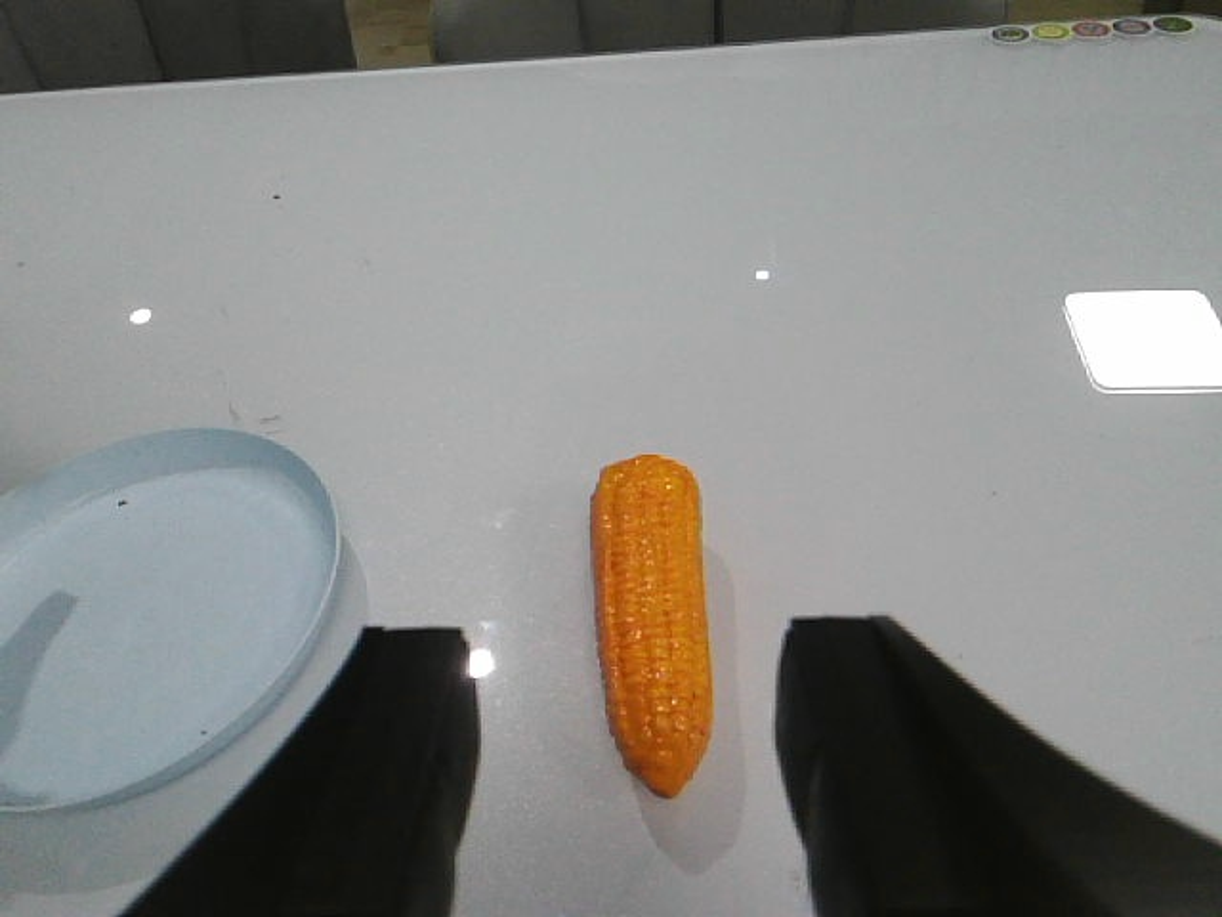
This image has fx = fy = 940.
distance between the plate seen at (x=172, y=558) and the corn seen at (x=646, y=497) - 22.2 centimetres
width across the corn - 3.9 centimetres
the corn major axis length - 13.1 centimetres
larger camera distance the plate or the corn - The plate
